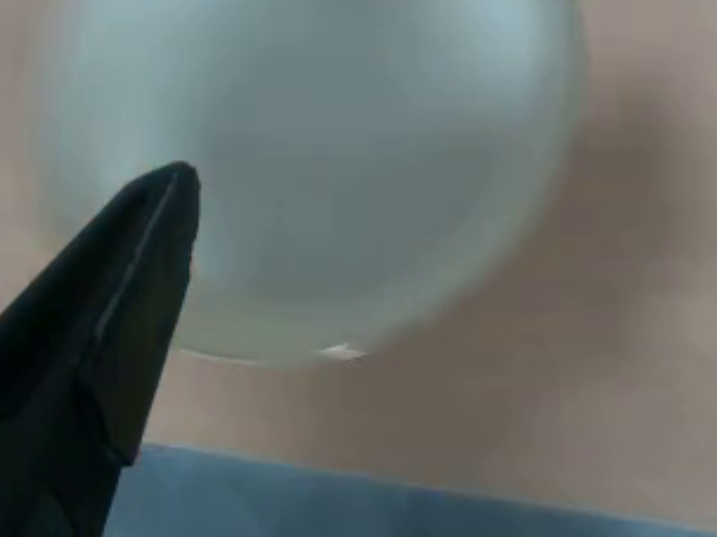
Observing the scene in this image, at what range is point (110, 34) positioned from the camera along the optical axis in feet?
0.813

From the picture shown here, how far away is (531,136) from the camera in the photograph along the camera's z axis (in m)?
0.209

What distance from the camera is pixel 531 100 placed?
21.0cm

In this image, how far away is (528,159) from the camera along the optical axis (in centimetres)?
20.9
